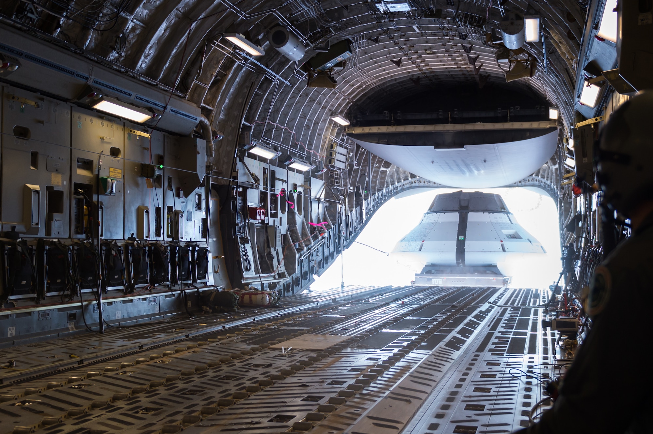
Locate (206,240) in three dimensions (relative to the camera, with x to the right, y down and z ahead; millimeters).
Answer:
(-2821, 562, 12148)

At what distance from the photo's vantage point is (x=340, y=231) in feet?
67.0

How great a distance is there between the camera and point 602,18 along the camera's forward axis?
18.3 ft

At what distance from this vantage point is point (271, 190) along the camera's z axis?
1537 centimetres

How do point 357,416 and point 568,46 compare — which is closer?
point 357,416

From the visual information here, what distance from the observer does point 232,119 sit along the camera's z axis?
13.5m

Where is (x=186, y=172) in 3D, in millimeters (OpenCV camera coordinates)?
(-3102, -987, 11453)

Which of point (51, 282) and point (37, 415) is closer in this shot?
point (37, 415)

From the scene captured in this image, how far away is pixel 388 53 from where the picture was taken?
16734 mm

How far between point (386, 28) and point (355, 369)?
11041 millimetres

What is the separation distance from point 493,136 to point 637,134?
1898cm

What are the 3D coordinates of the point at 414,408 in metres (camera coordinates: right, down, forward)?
(0.73, 1.59, 4.27)

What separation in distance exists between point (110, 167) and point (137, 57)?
2.29 meters

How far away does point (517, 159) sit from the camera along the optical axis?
20.7 meters

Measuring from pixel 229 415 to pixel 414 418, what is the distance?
147 centimetres

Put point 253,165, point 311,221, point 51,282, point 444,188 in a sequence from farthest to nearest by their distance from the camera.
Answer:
point 444,188 > point 311,221 > point 253,165 > point 51,282

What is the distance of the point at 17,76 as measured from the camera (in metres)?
7.64

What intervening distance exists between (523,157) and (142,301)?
16.0 meters

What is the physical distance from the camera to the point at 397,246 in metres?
26.0

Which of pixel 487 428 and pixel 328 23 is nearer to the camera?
pixel 487 428

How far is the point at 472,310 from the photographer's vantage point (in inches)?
439

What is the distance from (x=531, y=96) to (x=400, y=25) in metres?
8.72

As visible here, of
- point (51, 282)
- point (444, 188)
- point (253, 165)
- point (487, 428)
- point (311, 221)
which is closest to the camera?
point (487, 428)
